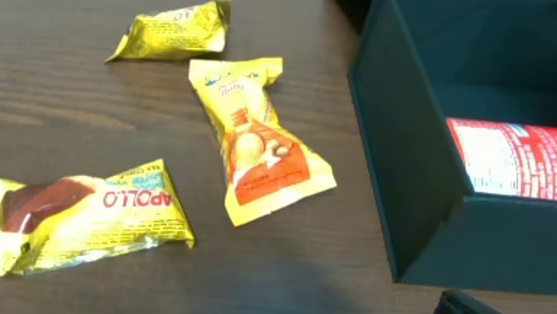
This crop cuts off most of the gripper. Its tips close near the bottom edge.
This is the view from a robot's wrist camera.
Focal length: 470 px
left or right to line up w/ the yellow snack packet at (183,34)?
left
